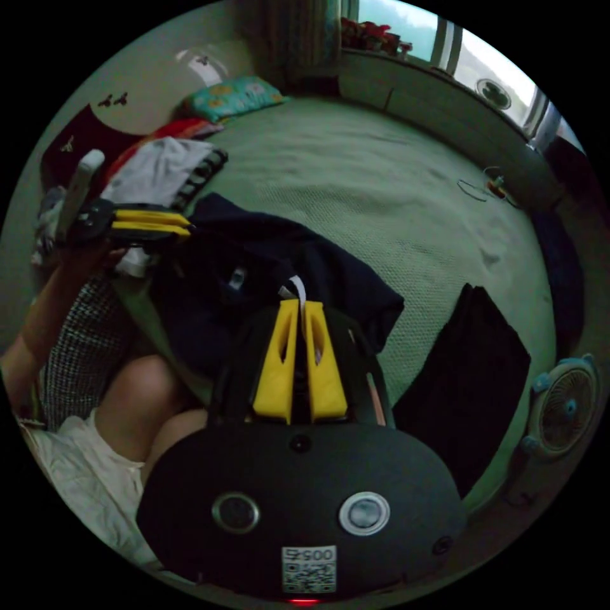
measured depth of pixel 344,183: 15 in
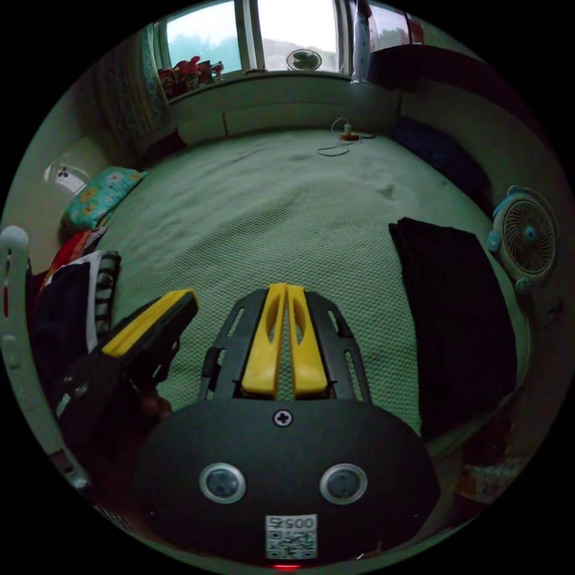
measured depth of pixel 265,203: 15 in
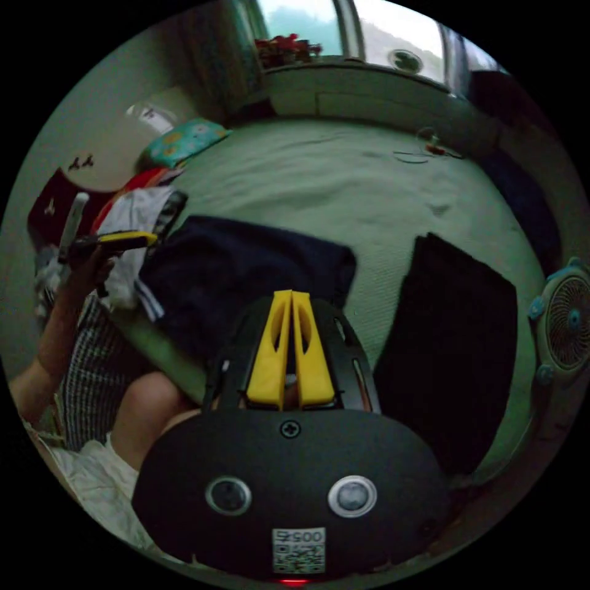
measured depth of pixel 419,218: 13 in
